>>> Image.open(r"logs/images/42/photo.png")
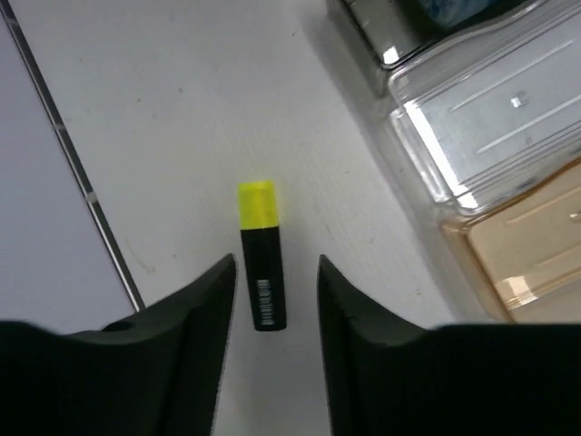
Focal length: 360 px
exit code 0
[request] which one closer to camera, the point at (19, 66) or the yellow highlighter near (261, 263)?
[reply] the yellow highlighter near (261, 263)
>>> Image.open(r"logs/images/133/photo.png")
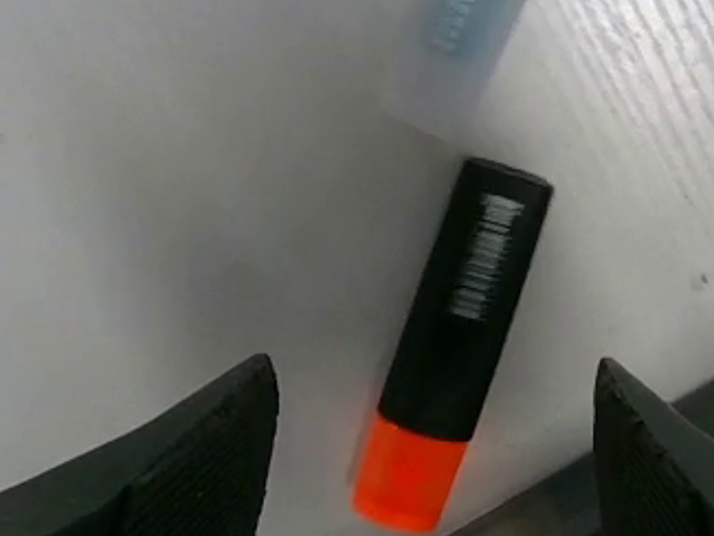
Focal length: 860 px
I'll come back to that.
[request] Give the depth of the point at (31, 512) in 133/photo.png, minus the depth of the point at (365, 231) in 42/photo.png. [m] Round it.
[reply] -0.16 m
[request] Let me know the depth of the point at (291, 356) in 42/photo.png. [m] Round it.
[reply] about 0.26 m
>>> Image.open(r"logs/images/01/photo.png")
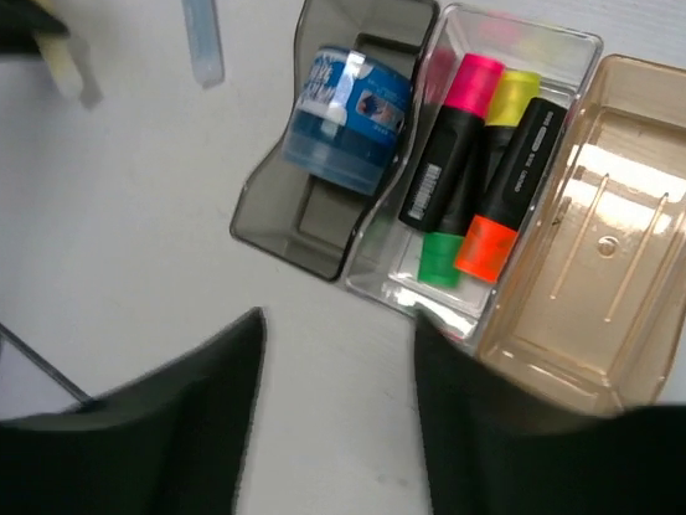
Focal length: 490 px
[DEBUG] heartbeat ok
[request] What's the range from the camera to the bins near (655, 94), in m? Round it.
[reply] about 0.23 m
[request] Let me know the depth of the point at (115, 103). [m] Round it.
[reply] about 0.43 m
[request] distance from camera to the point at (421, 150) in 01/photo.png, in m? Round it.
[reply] about 0.29 m
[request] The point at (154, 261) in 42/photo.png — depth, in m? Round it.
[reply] about 0.28 m
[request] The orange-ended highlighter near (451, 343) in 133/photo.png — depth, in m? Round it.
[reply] about 0.22 m
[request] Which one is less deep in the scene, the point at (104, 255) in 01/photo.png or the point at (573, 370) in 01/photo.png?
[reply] the point at (573, 370) in 01/photo.png
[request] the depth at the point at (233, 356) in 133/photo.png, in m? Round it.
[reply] about 0.24 m
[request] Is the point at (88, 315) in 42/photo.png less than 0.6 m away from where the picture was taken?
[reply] yes
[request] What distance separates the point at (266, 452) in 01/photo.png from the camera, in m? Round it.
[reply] about 0.37 m
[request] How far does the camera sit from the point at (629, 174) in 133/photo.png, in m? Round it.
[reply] about 0.21 m
